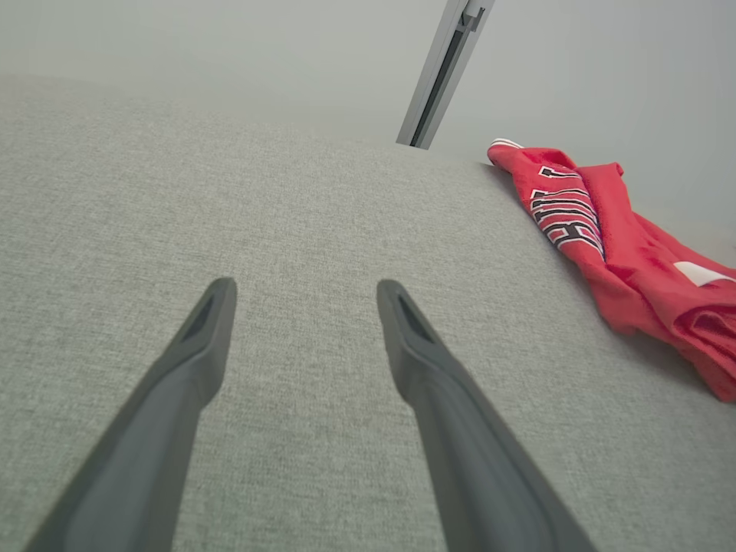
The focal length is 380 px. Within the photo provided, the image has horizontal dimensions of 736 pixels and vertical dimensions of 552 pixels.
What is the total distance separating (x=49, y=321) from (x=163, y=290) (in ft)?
0.16

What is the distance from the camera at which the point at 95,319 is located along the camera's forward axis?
5.80 inches

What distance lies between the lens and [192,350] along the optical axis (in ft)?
0.25

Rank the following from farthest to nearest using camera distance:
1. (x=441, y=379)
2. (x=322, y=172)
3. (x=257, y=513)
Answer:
1. (x=322, y=172)
2. (x=257, y=513)
3. (x=441, y=379)

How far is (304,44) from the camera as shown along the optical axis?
60.3 centimetres

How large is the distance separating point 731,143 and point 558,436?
3.146 ft

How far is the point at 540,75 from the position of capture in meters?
0.69

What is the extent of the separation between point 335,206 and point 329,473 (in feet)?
0.57

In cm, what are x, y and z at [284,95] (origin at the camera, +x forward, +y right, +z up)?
(65.2, -14.8, 32.6)

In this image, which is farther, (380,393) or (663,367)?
(663,367)

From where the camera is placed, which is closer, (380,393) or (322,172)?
(380,393)

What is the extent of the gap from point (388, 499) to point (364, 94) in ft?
2.20

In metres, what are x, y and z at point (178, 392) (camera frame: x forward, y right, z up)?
(0.067, -0.035, -0.022)

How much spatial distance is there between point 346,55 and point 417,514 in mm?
672

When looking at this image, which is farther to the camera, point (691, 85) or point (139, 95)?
point (691, 85)

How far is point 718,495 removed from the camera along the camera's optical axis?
0.18 m

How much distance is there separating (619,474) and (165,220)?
25.7cm

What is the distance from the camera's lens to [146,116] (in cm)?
30.5

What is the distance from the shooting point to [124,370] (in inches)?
5.42

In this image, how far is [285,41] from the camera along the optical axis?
23.46 inches

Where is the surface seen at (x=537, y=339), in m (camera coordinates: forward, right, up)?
(0.223, 0.093, -0.035)

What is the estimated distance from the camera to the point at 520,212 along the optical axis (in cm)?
34.4

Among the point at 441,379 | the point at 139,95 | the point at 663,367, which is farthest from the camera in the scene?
the point at 139,95
